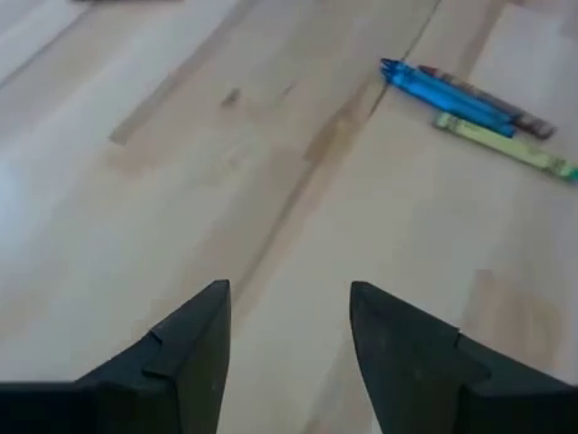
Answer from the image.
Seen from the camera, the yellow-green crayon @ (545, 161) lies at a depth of 23.7 cm.
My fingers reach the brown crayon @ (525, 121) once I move 15.6 cm right, 3.2 cm up and 16.0 cm forward.
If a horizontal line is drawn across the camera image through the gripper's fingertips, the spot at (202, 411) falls below it.
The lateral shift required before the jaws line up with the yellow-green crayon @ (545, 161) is 16.1 cm right.
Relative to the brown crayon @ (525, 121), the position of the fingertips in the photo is lower.
